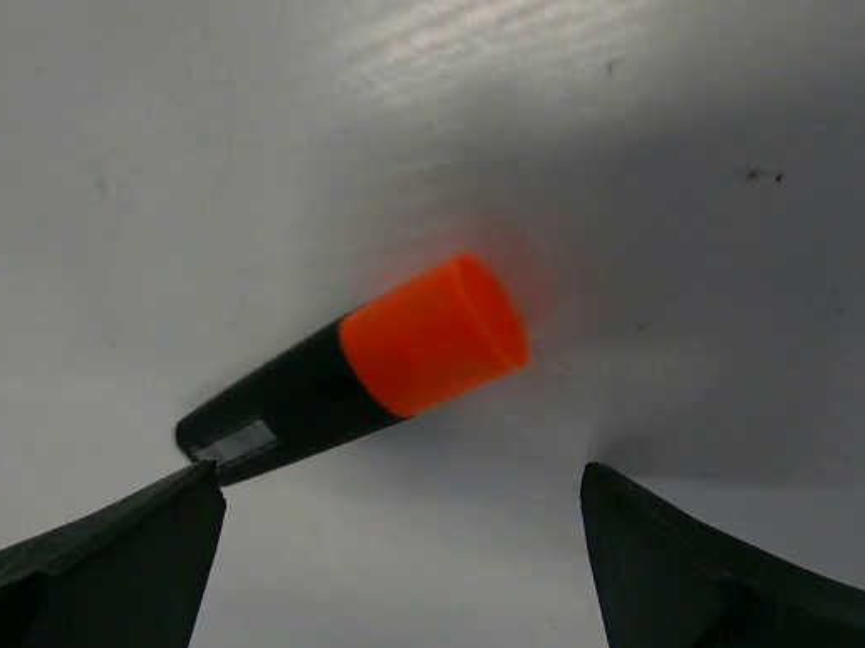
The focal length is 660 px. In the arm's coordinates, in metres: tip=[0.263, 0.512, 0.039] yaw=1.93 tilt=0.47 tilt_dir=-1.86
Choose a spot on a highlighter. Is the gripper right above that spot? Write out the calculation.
Highlighter: pixel (359, 377)
Spot straight below the gripper: (430, 435)
Error right in the image: about -0.010 m
Error up in the image: about 0.024 m
Image right, in the arm's axes = (cos(yaw), sin(yaw)) = (cos(1.93), sin(1.93)) = (-0.352, 0.936)
Image up, in the arm's axes = (-sin(yaw), cos(yaw)) = (-0.936, -0.352)
Move = error right * image right + error up * image up = -0.010 * (-0.352, 0.936) + 0.024 * (-0.936, -0.352) = (-0.019, -0.018) m
Target = tip + move = (0.263, 0.512) + (-0.019, -0.018) = (0.244, 0.494) m
Distance to move = sqrt((-0.019)^2 + (-0.018)^2) = 0.026 m
Lined up (within 0.02 m)? 0.026 >= 0.02, so no
